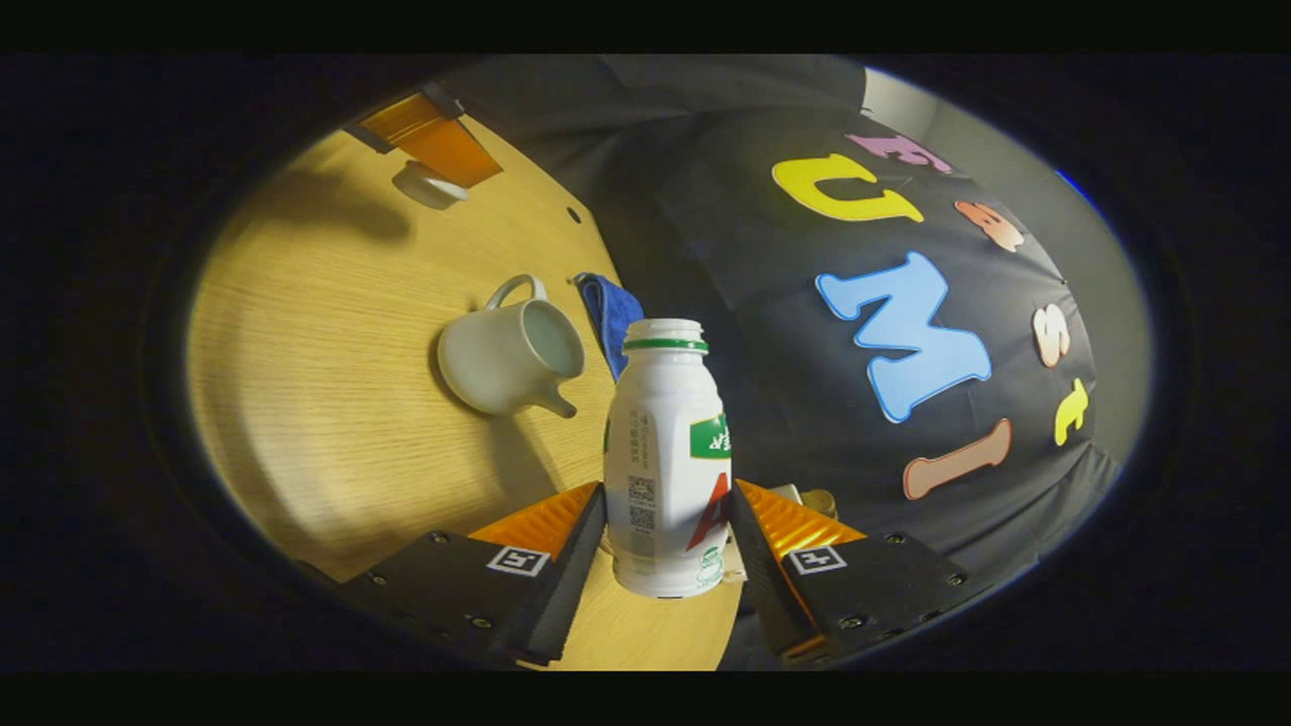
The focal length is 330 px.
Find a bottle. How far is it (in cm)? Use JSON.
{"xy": [670, 482], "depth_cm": 12.2}
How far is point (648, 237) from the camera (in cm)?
72.4
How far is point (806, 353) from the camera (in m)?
0.56
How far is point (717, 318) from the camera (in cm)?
64.4
